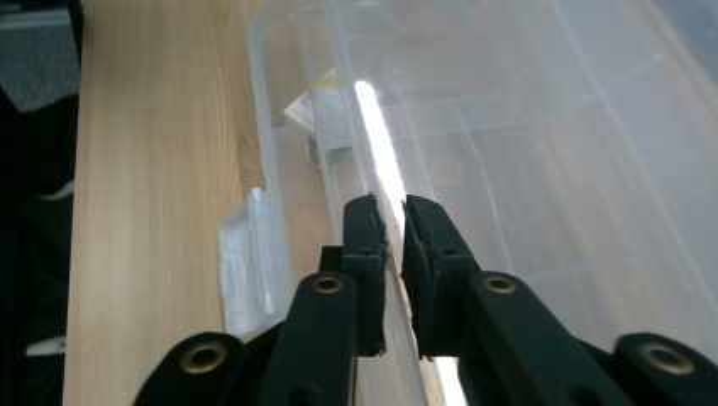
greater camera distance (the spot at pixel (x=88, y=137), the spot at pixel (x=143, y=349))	The spot at pixel (x=88, y=137).
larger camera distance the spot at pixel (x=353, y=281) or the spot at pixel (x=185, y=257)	The spot at pixel (x=185, y=257).
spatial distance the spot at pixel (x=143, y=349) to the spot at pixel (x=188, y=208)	0.099 meters.
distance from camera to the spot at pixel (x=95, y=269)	0.252 meters.
